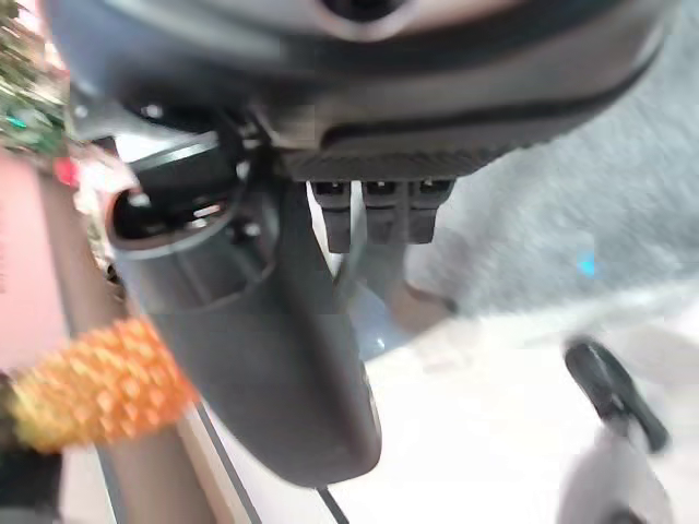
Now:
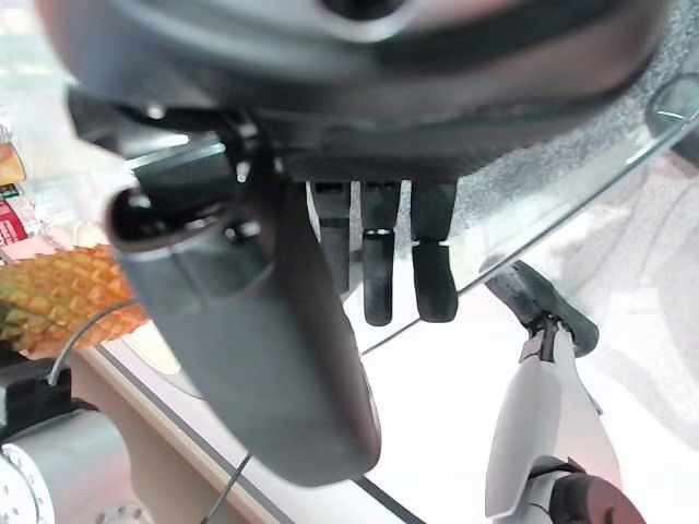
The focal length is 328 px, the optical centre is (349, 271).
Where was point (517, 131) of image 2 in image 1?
on the gripper
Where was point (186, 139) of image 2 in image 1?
moved
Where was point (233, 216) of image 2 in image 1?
on the gripper
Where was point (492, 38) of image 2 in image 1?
on the gripper
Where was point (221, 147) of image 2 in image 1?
moved
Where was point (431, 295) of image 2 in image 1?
moved
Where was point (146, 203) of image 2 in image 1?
on the gripper
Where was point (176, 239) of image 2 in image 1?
on the gripper
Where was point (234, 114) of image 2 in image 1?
on the gripper
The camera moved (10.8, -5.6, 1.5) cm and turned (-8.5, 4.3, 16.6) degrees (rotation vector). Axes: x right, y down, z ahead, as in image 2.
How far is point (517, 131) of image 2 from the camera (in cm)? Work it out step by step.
In image 1: it moves with the camera, so can't triangulate
Depth ≈ 4.9 cm
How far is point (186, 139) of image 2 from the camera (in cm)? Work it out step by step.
In image 1: it moved, so can't triangulate
Depth ≈ 4.9 cm
